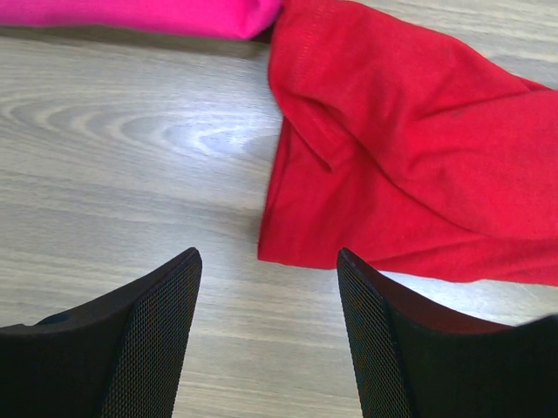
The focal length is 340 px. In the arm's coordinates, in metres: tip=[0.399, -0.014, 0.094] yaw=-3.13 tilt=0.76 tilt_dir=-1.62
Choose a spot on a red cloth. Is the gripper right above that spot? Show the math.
Red cloth: pixel (417, 157)
Going straight down, the gripper lands at: (266, 229)
Offset right in the image ≈ 0.091 m
Offset up in the image ≈ 0.045 m
Image right, in the arm's axes = (cos(yaw), sin(yaw)) = (cos(-3.13), sin(-3.13)) = (-1.000, -0.012)
Image up, in the arm's axes = (-sin(yaw), cos(yaw)) = (0.012, -1.000)
Move = offset right × image right + offset up × image up = 0.091 × (-1.000, -0.012) + 0.045 × (0.012, -1.000) = (-0.090, -0.046) m
Goal = tip + move = (0.399, -0.014) + (-0.090, -0.046) = (0.309, -0.060) m
Length of the move = √((-0.090)² + (-0.046)²) = 0.101 m
Lined up (within 0.02 m)? 0.101 ≥ 0.02, so no
